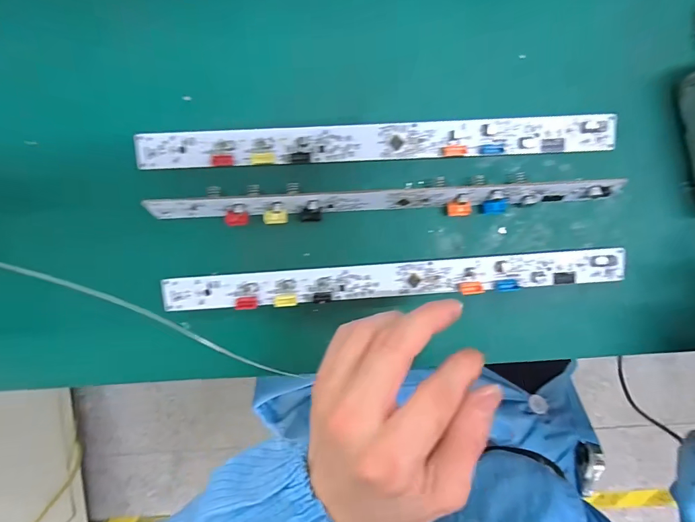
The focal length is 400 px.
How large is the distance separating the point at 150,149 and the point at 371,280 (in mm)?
159

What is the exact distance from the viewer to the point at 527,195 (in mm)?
249

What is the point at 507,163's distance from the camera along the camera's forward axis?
0.253 m

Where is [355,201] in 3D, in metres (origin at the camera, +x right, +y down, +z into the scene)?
(0.005, -0.037, 0.249)

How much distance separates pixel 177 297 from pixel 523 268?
22.2cm

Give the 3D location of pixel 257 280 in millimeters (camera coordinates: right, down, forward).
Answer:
(-58, 12, 254)

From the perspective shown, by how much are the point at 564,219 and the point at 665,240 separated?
0.244 ft

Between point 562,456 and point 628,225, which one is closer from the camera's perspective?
point 628,225

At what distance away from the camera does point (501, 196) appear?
0.244 metres

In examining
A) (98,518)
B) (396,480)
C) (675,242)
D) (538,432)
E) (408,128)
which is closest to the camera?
(396,480)

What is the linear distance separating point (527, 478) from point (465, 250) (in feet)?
0.616

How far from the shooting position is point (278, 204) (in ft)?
0.814

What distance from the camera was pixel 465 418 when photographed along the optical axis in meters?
0.193

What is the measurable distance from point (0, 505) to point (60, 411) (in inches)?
7.86

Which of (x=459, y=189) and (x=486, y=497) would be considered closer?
(x=459, y=189)

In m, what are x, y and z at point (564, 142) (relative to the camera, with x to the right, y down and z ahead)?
(0.133, -0.072, 0.243)

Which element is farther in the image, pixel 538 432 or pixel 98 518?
pixel 98 518

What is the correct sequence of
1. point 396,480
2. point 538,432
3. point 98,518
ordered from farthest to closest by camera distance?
point 98,518 → point 538,432 → point 396,480

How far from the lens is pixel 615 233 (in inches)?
10.25

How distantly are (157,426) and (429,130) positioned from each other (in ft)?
3.684

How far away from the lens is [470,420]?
19.2cm

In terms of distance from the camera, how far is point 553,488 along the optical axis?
0.299 metres

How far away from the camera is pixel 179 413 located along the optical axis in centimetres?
108.0
